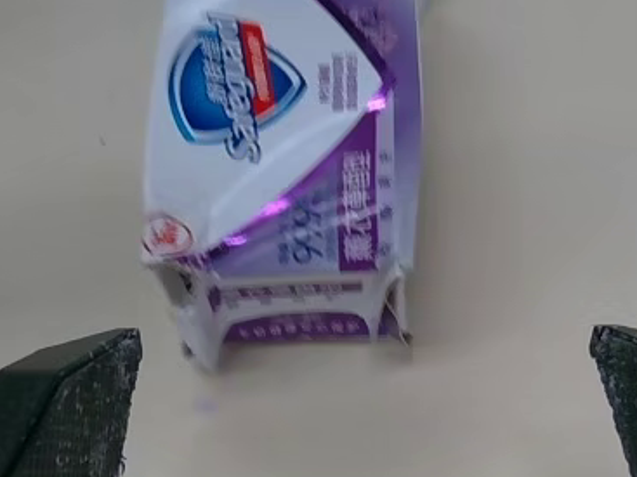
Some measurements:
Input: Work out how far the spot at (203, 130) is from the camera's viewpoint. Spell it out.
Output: fourteen centimetres
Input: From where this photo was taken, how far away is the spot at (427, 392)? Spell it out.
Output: fifteen centimetres
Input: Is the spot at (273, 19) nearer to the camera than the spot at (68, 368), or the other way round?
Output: the spot at (68, 368)
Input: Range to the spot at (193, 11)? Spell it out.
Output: sixteen centimetres
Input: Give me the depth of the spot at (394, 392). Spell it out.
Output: fifteen centimetres
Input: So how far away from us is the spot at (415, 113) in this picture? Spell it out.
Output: fifteen centimetres
